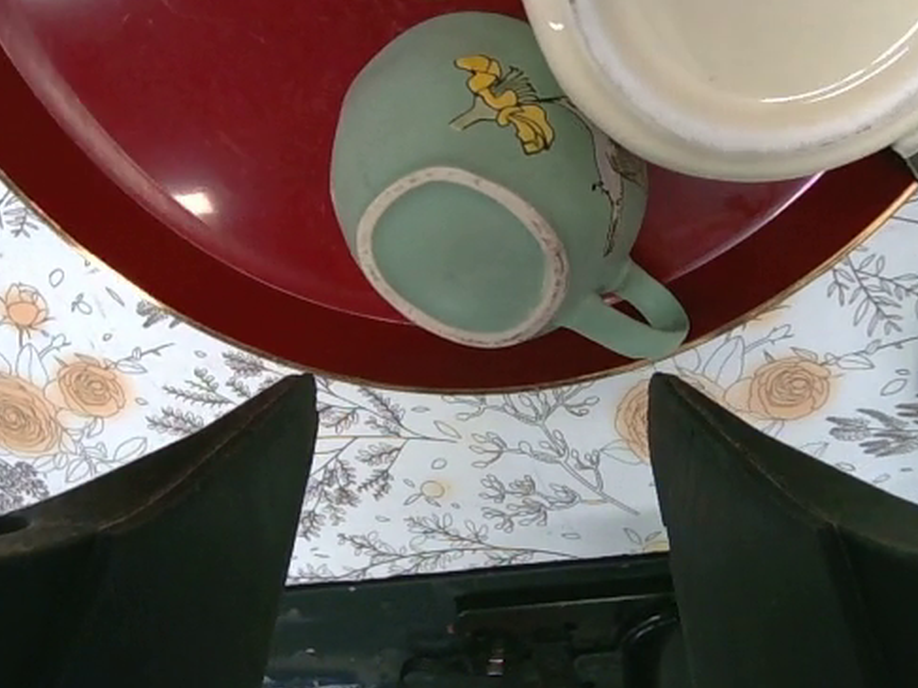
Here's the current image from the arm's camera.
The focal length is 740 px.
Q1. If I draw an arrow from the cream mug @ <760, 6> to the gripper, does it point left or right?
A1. left

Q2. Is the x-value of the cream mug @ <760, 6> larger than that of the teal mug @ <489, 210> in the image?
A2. yes

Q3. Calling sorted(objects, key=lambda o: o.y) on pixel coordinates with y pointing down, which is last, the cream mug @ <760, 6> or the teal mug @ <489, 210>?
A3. the teal mug

